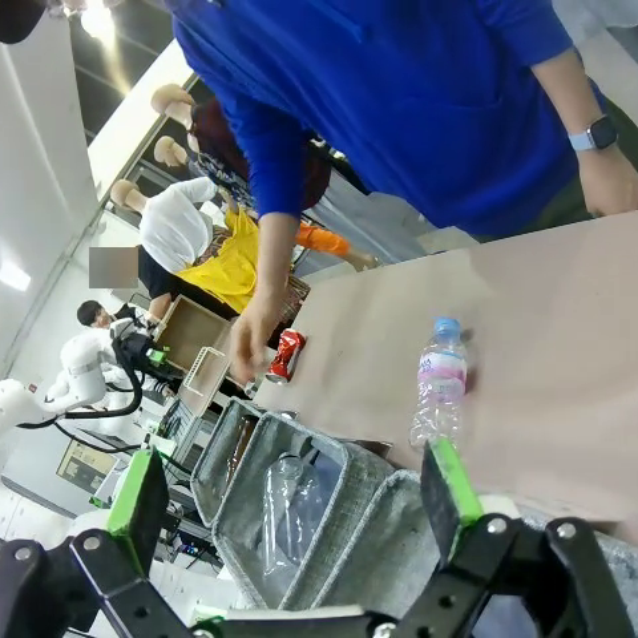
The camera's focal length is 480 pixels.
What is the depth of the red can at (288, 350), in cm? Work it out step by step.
True size ≈ 12.0 cm
Opposite edges: (277, 381), (295, 332)
Apparent size = √((295 - 277)² + (381 - 332)²) = 52 px
Distance = focal length · true size / apparent size = 480 · 12.0 / 52 = 110.8 cm
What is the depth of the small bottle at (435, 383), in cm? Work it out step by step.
True size ≈ 5.0 cm
Opposite edges: (419, 381), (464, 388)
Apparent size = √((464 - 419)² + (388 - 381)²) = 46 px
Distance = focal length · true size / apparent size = 480 · 5.0 / 46 = 52.2 cm
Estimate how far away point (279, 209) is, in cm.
75.2
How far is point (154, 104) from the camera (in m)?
2.106
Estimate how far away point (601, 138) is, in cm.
39.9
